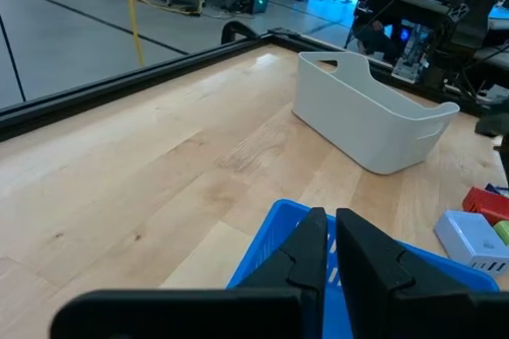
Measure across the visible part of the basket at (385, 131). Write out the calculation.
Actual size ≈ 20.6 cm
Opposite edges: (298, 78), (432, 147)
Size in the image = √((432 − 298)² + (147 − 78)²) = 151 px
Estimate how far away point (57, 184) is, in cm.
27.3
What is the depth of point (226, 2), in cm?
472.7
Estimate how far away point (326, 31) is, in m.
4.626
